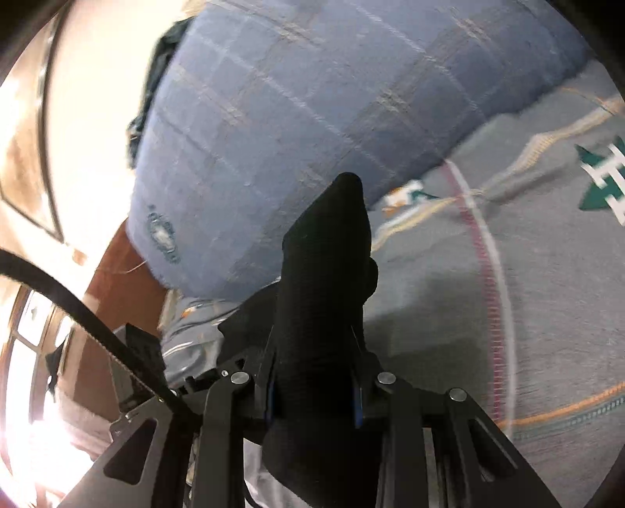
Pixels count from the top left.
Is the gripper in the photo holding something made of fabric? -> Yes, it has a piece of dark fabric between its fingers.
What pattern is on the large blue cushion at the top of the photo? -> It has a plaid pattern of crossing pale lines.
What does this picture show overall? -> A black gripper is holding a piece of dark fabric over a bed-like surface with grey bedding and a large blue cushion.
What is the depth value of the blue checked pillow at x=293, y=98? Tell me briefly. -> I'd estimate 260mm.
